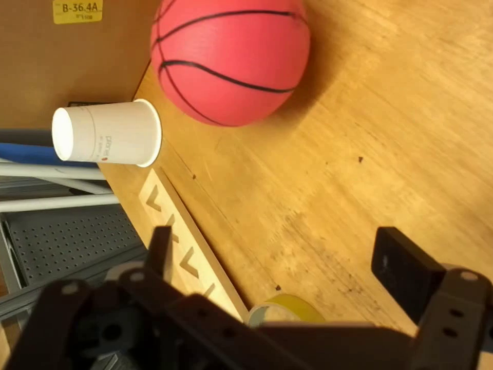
> If you packed items into a bag while scanning the picture left to right, would the wooden block near (197, 269) go in after the white paper cup?
a. yes
b. no
a.
> In a depth visualization where nearer surfaces are drawn brighter, which would appear darker, the basketball or the white paper cup?
a. the white paper cup
b. the basketball
a.
> Suppose a cable pulls the basketball and the white paper cup toward the lens at the same speed. Does the white paper cup arrive first?
a. yes
b. no
b.
> In the camera view, does sliding the white paper cup away from the wooden block near (197, 269) mean moving it right or left?
a. left
b. right
a.
> A scan reads the image's pixels row by row starting from the bottom. Which does it reach first, the white paper cup or the basketball?
a. the white paper cup
b. the basketball
a.
